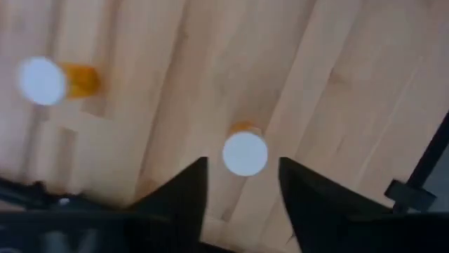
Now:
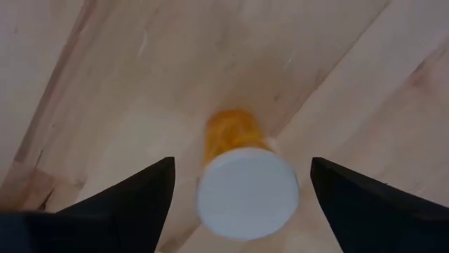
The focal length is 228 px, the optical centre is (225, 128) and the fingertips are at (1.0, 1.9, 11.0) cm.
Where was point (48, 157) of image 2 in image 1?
[153, 169]
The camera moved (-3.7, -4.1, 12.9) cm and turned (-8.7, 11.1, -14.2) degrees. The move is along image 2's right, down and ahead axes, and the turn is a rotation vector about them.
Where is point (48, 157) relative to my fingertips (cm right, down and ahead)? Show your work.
Match in image 1: (153, 169)
Lens distortion: small
Corrected for the turn = (153, 169) rotated by (8.7, -11.1, 14.2) degrees = (98, 110)
Disparity in x = 98 - 48 = 50 px
Pixels from centre = 98 - 225 = -127 px
Depth = (focal length * move right - pixels from centre * move ahead) / disparity = (228 * (-3.7) - (-127) * 12.9) / 50 = (-843.6 - (-1638.3)) / 50 = 794.7 / 50 = 15.9 cm
Right of the camera ~ -12.5 cm
Down from the camera ~ 2.0 cm
Offset = (right, down, depth) - fingertips = (-12.5, 2.0, 15.9) - (1.0, 1.9, 11.0) = (-13.5, 0.1, 4.9) cm
Is that point where the fingertips would close? no
